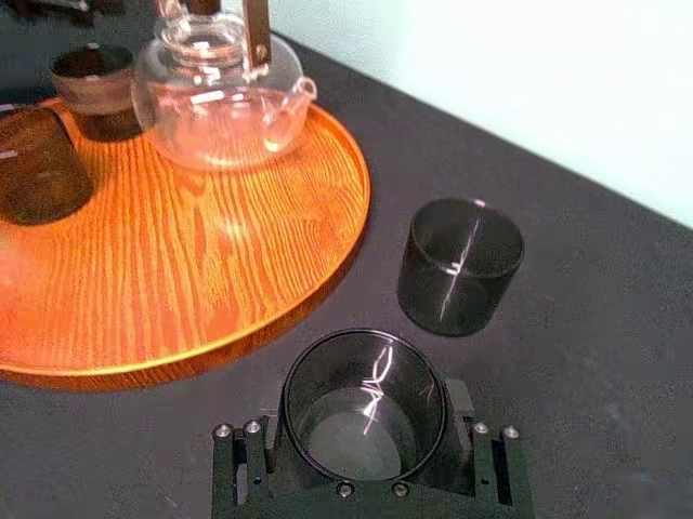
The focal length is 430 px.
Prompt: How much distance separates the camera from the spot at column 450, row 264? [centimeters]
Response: 30.1 cm

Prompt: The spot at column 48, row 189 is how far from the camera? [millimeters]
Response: 293 mm

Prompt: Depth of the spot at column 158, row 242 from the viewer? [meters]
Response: 0.300 m

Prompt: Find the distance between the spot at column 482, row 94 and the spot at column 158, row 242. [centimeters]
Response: 32.7 cm

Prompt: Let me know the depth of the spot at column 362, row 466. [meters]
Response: 0.188 m

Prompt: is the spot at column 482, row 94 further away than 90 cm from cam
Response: No

